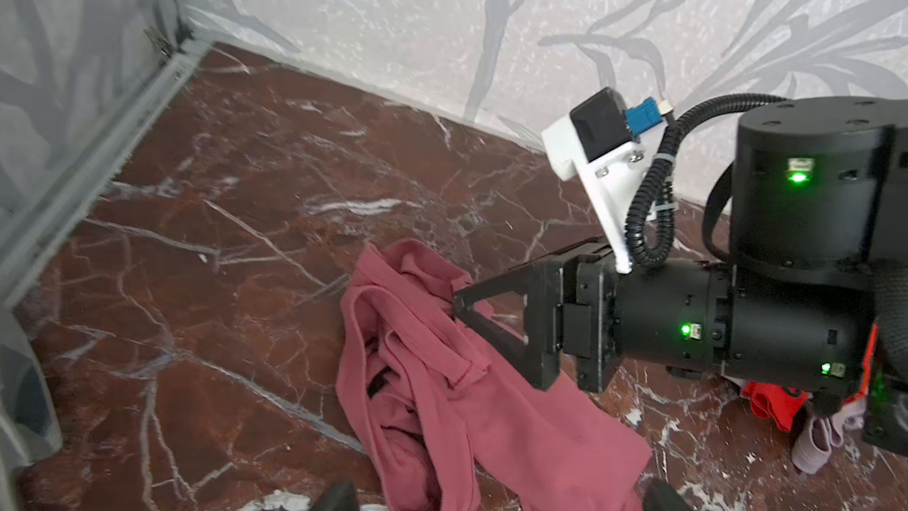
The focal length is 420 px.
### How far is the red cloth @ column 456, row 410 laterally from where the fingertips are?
Left by 4.0 cm.

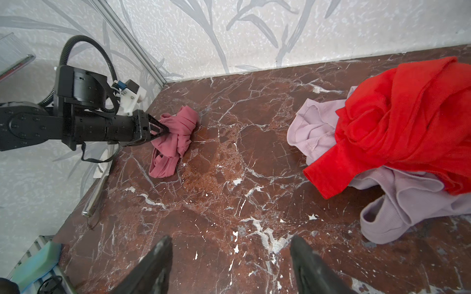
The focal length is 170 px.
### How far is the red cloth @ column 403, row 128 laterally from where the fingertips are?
Right by 21.9 cm.

